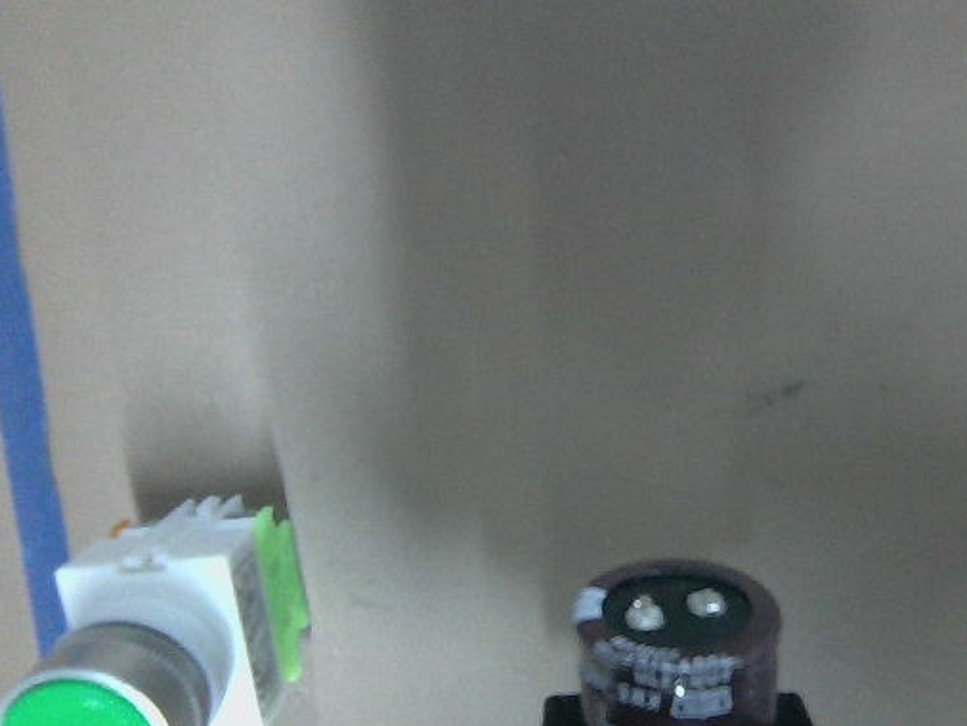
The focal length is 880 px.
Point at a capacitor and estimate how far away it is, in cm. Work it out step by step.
Location: (671, 705)
Edge pixels: (585, 724), (773, 724)
Apparent size = 773 - 585 = 188 px
Actual size: about 2.8 cm
Depth = focal length * actual size / apparent size = 880 * 2.8 / 188 = 13.1 cm
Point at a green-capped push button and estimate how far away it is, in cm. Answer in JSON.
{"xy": [150, 667], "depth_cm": 13.7}
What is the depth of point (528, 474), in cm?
18.9
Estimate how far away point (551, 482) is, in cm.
18.9
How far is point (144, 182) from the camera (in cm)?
16.9
